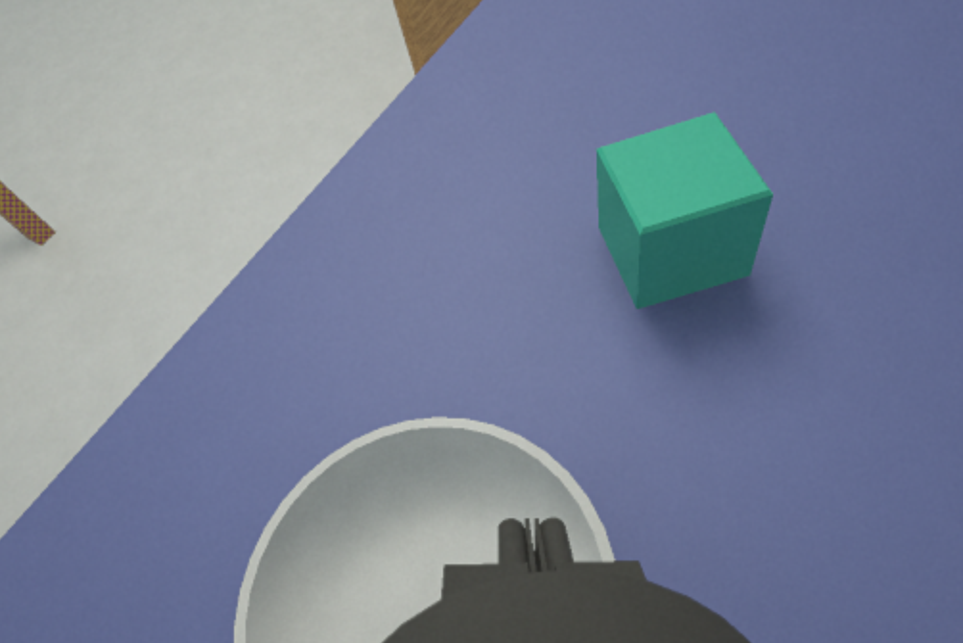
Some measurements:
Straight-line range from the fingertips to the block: 110 millimetres.
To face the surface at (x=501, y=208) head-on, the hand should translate 4 millimetres left and 74 millimetres up.
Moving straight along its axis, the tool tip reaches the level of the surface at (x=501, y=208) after 136 millimetres.
